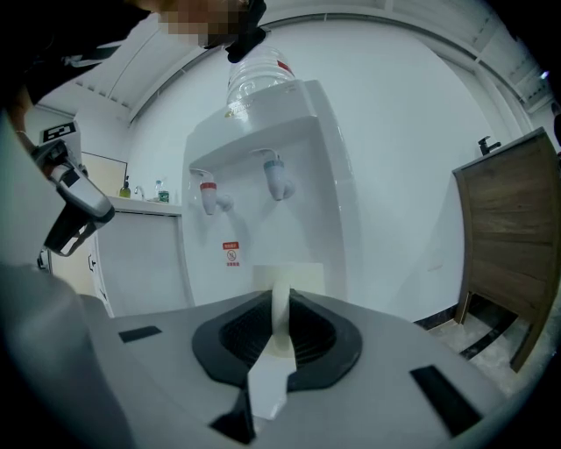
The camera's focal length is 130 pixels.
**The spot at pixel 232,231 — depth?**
about 22.2 centimetres

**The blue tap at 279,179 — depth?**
about 15.3 centimetres

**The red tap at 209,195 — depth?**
about 18.1 centimetres

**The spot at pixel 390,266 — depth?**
about 38.1 centimetres

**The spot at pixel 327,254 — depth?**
about 17.2 centimetres

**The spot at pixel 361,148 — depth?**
about 42.2 centimetres

